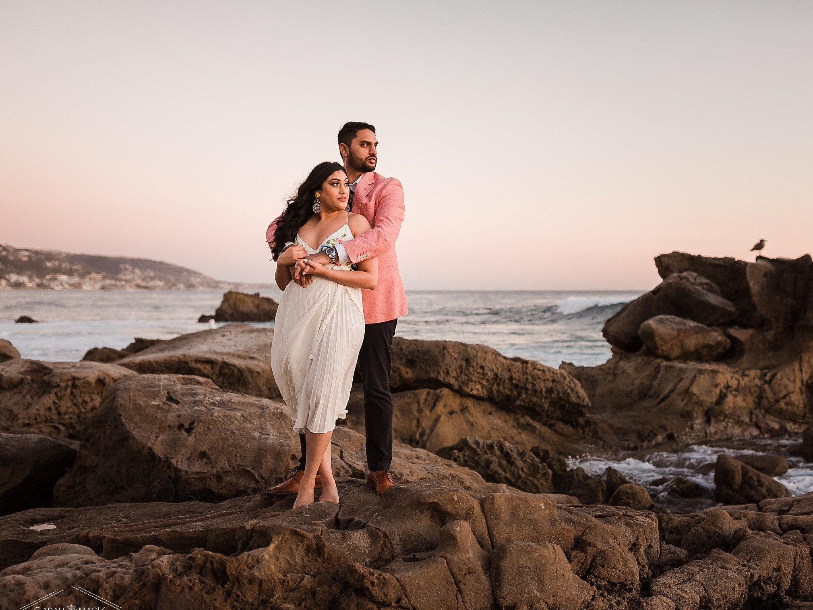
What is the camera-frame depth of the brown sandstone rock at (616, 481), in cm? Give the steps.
Opposite edges: (606, 500), (628, 480)
True size parallel to the image plane: about 32.7 cm
Apparent size = sqrt((628 - 606)^2 + (500 - 480)^2) = 30 px
Focal length: about 600 px
Distance = focal length * true size / apparent size = 600 * 32.7 / 30 = 654.0 cm
